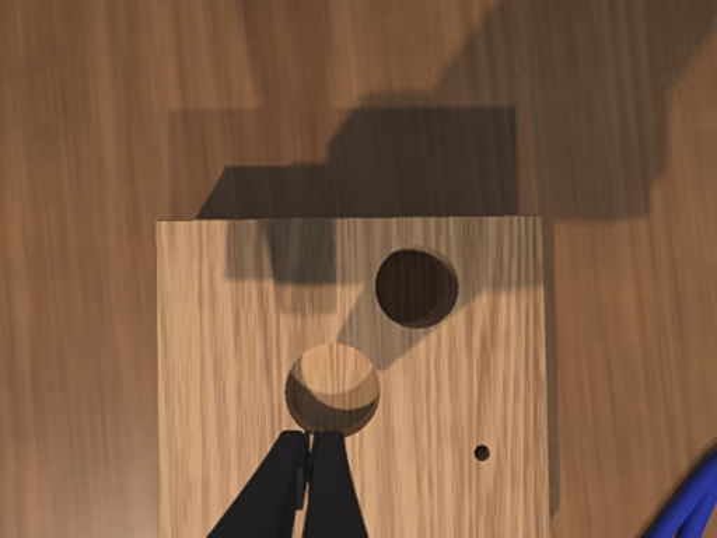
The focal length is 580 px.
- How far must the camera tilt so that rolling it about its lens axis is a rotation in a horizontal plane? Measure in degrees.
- 2 degrees.
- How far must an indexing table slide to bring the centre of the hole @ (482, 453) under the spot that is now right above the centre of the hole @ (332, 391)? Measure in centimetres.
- 4.9 centimetres.
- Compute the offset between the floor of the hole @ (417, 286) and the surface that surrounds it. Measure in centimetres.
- 3.3 centimetres.
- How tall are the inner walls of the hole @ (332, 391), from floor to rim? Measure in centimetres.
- 1.1 centimetres.
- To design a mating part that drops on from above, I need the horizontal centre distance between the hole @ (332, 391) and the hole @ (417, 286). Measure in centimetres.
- 4.1 centimetres.
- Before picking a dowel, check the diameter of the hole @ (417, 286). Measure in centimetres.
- 2.6 centimetres.
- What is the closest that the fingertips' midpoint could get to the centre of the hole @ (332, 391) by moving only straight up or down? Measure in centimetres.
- 0.9 centimetres.
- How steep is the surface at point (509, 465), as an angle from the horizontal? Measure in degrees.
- 0 degrees.
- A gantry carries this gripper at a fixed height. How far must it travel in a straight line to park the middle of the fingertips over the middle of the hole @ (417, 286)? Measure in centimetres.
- 5.0 centimetres.
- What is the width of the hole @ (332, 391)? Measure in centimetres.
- 2.9 centimetres.
